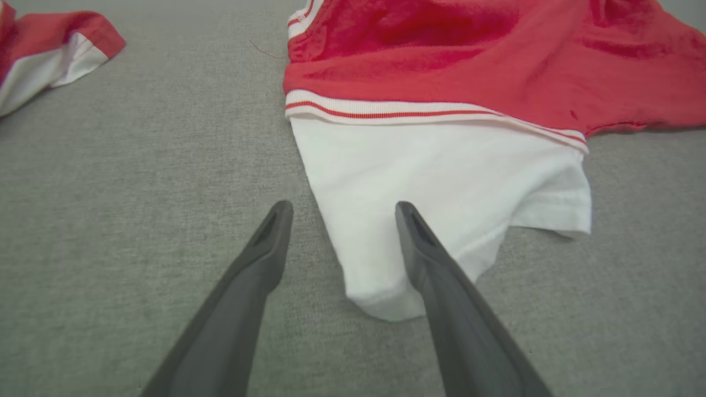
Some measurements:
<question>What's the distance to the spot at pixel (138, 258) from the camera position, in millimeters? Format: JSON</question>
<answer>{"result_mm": 106}</answer>
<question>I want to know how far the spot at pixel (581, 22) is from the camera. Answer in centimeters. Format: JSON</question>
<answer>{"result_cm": 24.4}</answer>
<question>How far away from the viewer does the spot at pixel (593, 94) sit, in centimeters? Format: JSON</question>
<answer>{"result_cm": 19.1}</answer>
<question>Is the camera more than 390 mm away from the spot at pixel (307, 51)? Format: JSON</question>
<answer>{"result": false}</answer>
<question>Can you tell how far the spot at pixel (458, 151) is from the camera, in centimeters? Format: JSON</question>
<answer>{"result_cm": 13.8}</answer>
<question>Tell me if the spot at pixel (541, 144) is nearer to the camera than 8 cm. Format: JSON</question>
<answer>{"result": false}</answer>
